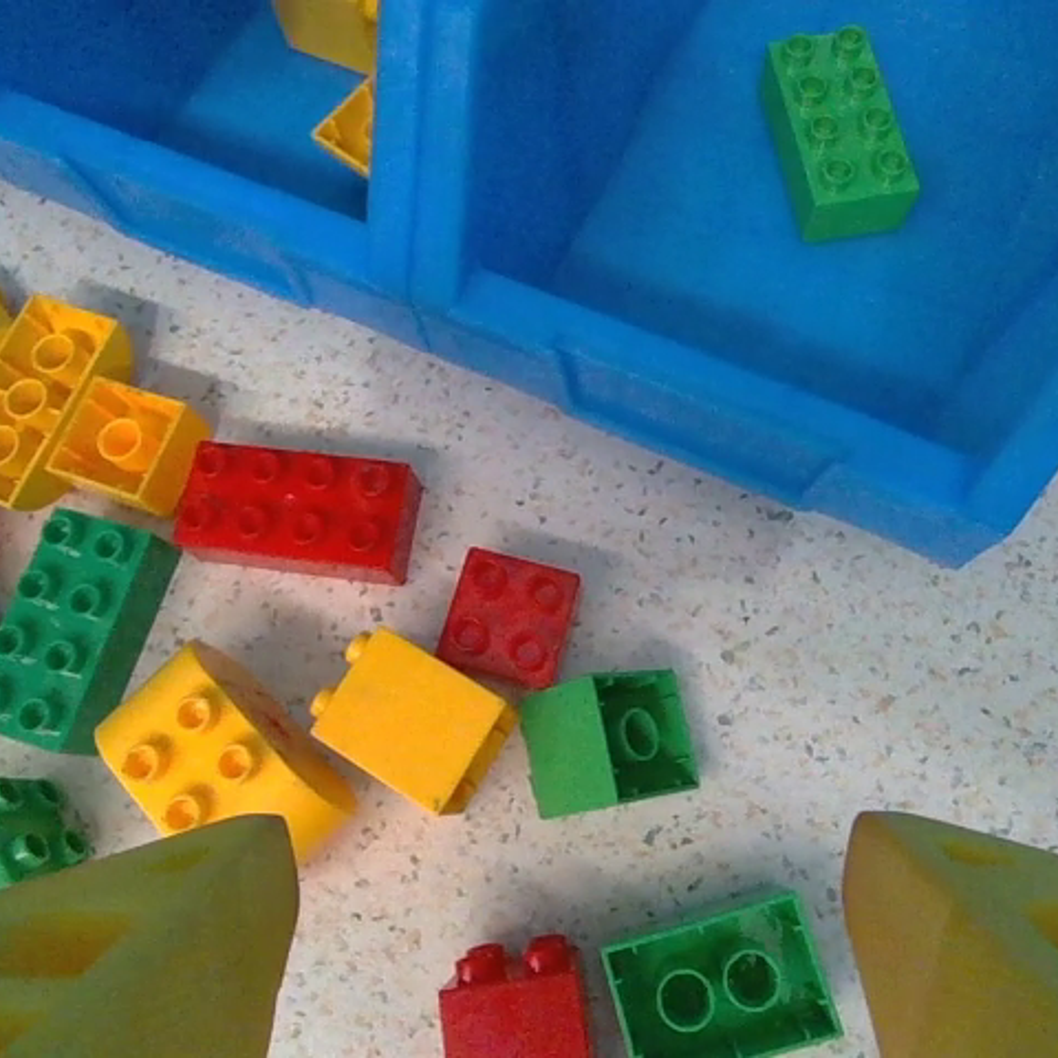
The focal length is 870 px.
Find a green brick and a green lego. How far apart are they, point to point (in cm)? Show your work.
Green brick: pixel (71, 638), depth ≈ 23.3 cm
Green lego: pixel (849, 175), depth ≈ 25.1 cm
Offset in the image plane ≈ 25.5 cm
Depth offset = 25.1 - 23.3 = 1.8 cm
Straight-line distance = sqrt(offset in the image plane^2 + depth offset^2) = sqrt(25.5^2 + 1.8^2) = 25.6 cm
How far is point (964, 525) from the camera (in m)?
0.19
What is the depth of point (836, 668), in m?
0.24
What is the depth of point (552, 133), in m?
0.23
